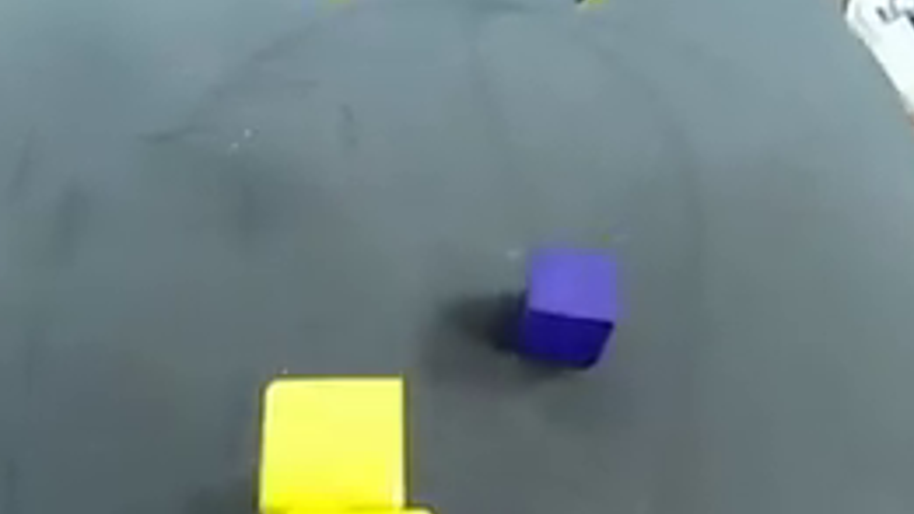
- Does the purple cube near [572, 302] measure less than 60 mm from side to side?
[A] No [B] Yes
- [B]
